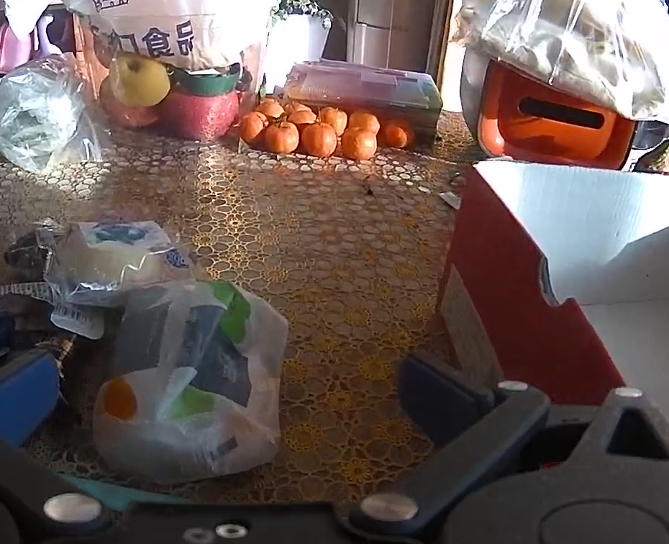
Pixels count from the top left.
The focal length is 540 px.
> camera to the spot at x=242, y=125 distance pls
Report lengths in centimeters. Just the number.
53.7
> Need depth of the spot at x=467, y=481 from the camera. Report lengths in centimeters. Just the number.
6.8
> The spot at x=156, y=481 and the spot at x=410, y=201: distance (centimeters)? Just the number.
34.4
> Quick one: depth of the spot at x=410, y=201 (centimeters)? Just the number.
48.8
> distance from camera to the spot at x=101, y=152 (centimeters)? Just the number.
49.5
